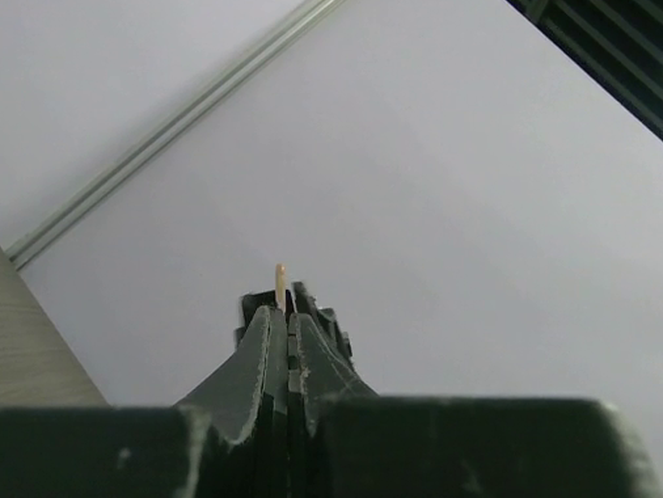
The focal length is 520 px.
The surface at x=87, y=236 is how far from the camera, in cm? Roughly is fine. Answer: Roughly 86 cm from the viewpoint.
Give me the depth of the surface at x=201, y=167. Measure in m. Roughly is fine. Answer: Somewhere near 0.87 m.
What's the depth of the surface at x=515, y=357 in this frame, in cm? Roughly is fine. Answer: The camera is 78 cm from the surface at x=515, y=357.
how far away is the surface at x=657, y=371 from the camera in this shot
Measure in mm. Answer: Approximately 760 mm.
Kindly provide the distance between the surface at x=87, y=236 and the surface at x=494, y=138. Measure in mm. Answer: About 699 mm apart.
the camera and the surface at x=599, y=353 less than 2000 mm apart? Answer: yes
